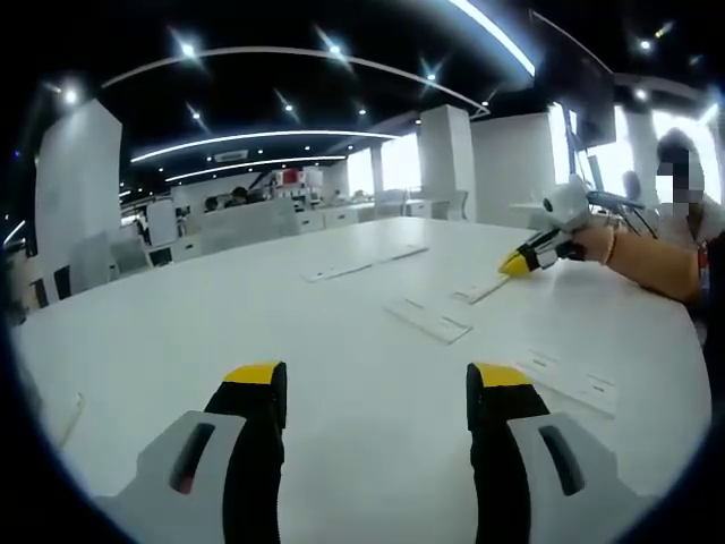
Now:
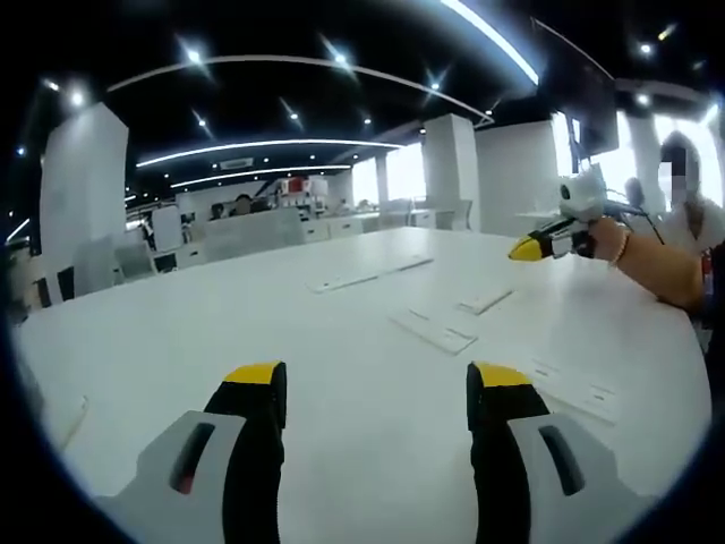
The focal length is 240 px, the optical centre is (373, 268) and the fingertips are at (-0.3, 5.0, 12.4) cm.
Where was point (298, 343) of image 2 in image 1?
[295, 337]
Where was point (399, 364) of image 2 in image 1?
[394, 354]
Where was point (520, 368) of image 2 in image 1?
[518, 364]
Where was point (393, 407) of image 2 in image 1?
[389, 399]
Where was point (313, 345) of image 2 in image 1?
[309, 337]
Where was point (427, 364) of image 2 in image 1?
[422, 354]
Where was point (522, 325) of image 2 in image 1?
[518, 315]
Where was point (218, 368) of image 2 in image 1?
[214, 364]
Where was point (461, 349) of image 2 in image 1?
[456, 338]
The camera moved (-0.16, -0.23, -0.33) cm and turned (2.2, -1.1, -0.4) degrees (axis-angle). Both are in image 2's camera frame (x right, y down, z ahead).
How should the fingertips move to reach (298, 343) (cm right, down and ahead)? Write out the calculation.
Same point in image 1: (295, 337)
Lens distortion: small
Corrected for the turn = (295, 337) rotated by (-2.2, 1.1, 0.4) degrees = (299, 346)
Shift in y = 346 - 343 = 3 px, too small to triangulate
Depth ≈ 26.8 cm
Right of the camera ≈ -9.0 cm
Down from the camera ≈ 9.1 cm
From the fingertips = (right, down, depth) - fingertips = (-9.0, 9.1, 26.8) - (-0.3, 5.0, 12.4) = (-8.7, 4.1, 14.4) cm
Is that point where the fingertips would close? no
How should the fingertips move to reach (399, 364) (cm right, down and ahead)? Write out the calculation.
Same point in image 1: (394, 354)
Lens distortion: small
Corrected for the turn = (394, 354) rotated by (-2.2, 1.1, 0.4) degrees = (398, 365)
Shift in x = 398 - 399 = -1 px, too small to triangulate
Depth ≈ 21.9 cm
Right of the camera ≈ 2.5 cm
Down from the camera ≈ 9.3 cm
From the fingertips = (right, down, depth) - fingertips = (2.5, 9.3, 21.9) - (-0.3, 5.0, 12.4) = (2.8, 4.3, 9.5) cm
Is that point where the fingertips would close? no
